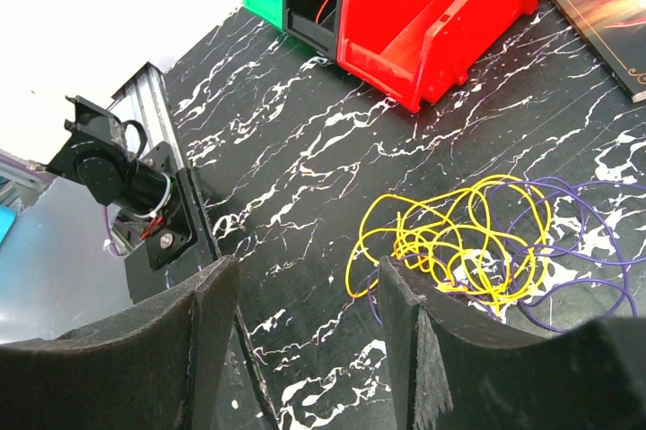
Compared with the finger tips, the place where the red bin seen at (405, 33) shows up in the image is higher.
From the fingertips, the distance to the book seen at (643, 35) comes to 0.327 m.
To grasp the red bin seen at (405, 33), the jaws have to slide right.
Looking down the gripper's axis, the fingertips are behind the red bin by 0.337 m.
